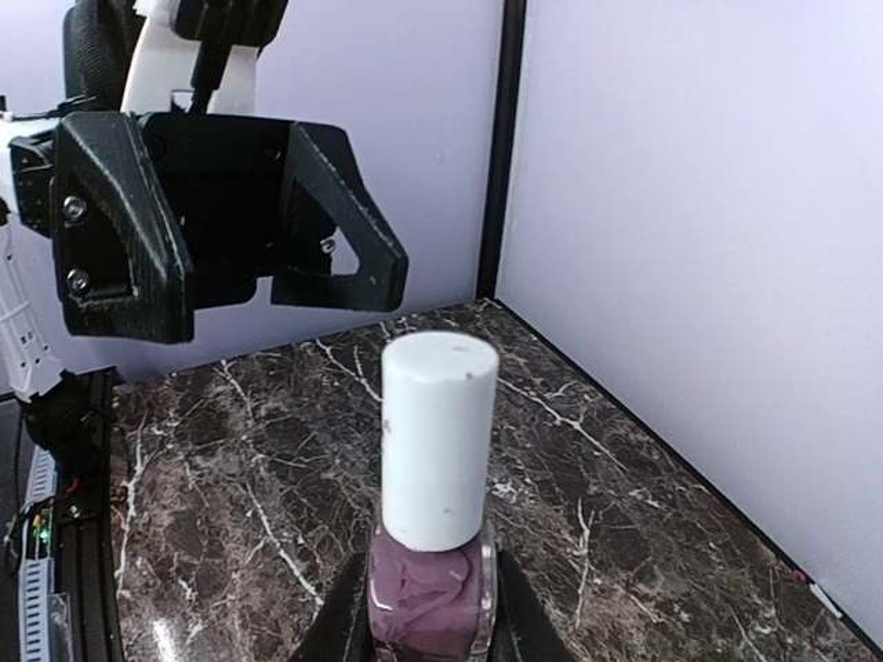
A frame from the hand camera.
- How far from the camera would you say the cap is, in centimetres?
= 5.8
- In this picture, how far from the camera is the polish bottle, in centimetres?
= 6.8
- Looking at the picture, what's the actual width of the cap, in centimetres?
= 1.5
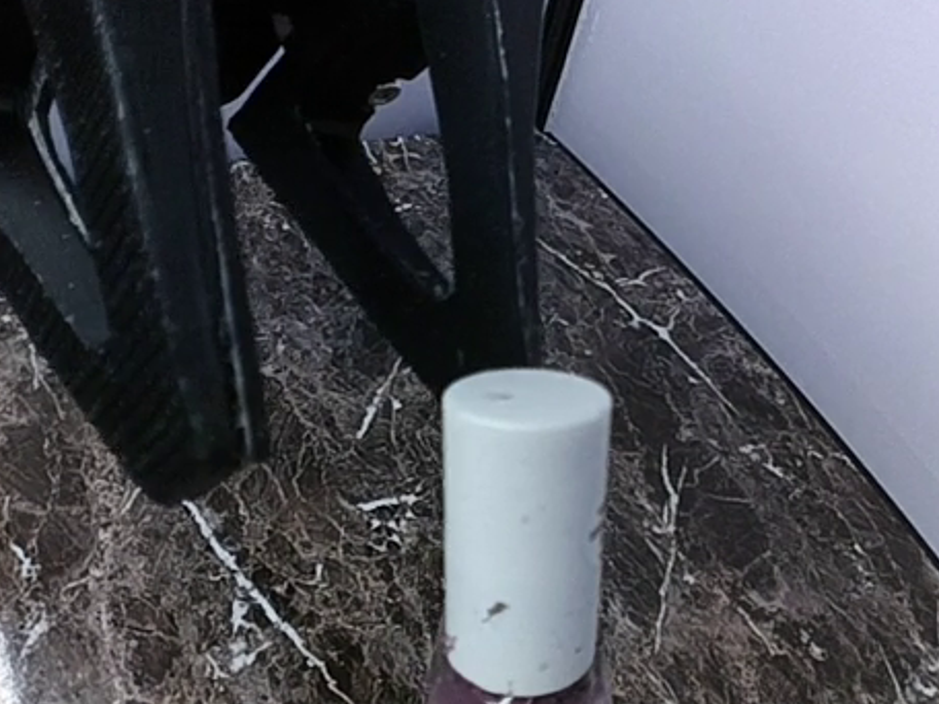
- How far from the camera would you say the bottle is, in centimetres?
= 6.9
- In this picture, how far from the camera is the cap, in centimetres?
= 5.9
